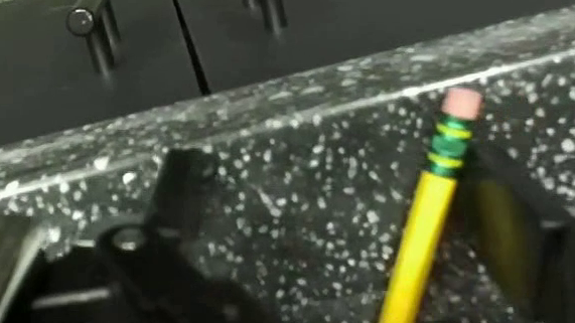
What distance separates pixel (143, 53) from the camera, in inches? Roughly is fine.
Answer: Approximately 14 inches
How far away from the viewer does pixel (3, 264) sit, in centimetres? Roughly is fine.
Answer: Approximately 11 centimetres
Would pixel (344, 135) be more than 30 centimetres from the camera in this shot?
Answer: No
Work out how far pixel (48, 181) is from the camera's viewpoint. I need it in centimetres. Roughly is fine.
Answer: Approximately 16 centimetres
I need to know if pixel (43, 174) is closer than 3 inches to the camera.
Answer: No
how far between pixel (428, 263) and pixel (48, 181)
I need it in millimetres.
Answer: Approximately 85 millimetres
